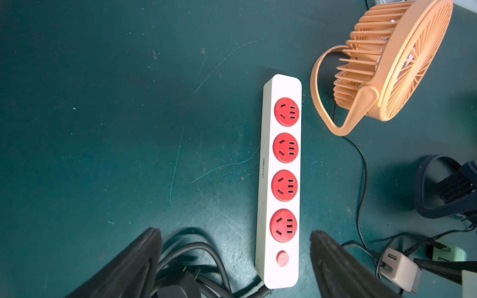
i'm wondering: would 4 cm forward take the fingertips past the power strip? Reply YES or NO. NO
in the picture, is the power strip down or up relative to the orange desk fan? down
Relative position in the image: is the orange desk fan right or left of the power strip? right
